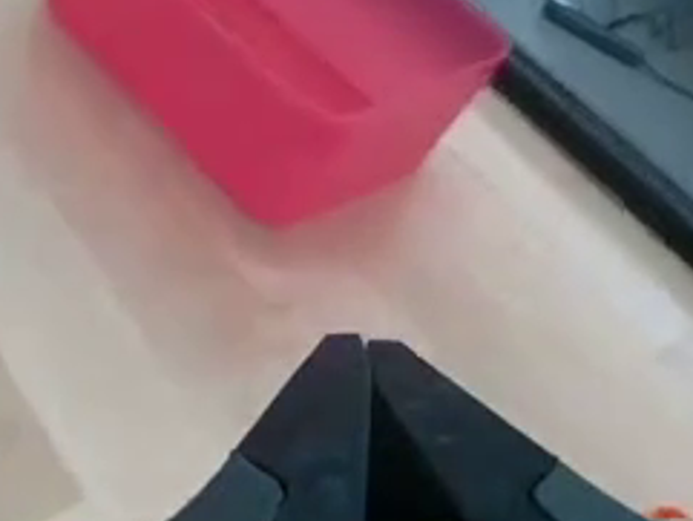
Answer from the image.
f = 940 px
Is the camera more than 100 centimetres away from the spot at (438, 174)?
No.
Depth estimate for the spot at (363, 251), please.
~38.2 centimetres.
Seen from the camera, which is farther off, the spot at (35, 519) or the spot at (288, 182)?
The spot at (288, 182).
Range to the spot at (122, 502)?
~27.4 centimetres.
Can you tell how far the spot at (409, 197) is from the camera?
~41.4 centimetres.
